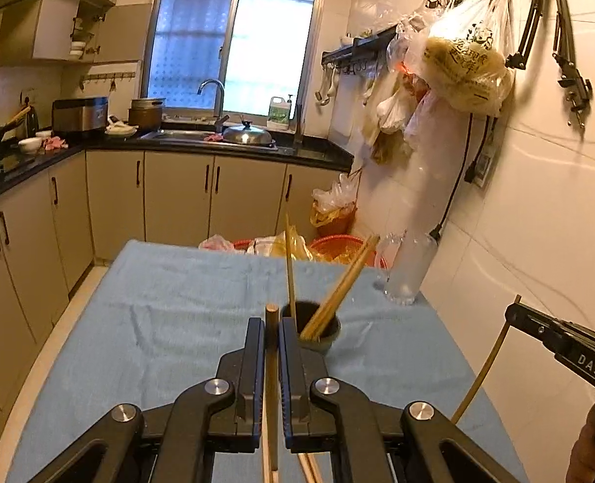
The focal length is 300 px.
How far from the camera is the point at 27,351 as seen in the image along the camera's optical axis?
0.814 metres

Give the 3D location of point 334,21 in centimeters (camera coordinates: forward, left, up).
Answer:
(164.1, -28.1, 148.2)

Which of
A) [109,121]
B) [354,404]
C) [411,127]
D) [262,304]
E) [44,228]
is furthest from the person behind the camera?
[109,121]

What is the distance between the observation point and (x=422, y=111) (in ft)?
2.303

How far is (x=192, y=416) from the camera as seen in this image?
6.1 centimetres

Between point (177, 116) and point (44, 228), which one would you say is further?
point (177, 116)

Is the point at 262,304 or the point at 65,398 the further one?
the point at 262,304

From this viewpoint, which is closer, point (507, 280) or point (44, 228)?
point (507, 280)

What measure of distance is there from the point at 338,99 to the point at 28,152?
1.740 m

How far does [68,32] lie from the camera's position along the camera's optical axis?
0.999 metres

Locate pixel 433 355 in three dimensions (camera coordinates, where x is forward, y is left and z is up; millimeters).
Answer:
(500, -260, -211)

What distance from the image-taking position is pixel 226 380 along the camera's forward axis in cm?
7.8

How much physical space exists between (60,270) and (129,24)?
5.286 ft

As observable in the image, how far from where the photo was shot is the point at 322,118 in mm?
1910

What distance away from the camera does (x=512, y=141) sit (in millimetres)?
548

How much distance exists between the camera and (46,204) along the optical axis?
96.9 cm

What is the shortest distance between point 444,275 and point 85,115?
1.706 m

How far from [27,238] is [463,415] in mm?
1442

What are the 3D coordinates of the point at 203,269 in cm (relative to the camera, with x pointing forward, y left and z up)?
(59.8, 19.3, -5.6)

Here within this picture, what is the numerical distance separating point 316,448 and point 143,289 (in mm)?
517

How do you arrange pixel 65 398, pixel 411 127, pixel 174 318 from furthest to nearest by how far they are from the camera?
pixel 411 127 > pixel 174 318 > pixel 65 398

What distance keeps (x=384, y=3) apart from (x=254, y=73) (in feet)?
3.360

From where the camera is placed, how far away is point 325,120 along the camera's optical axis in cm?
192.0
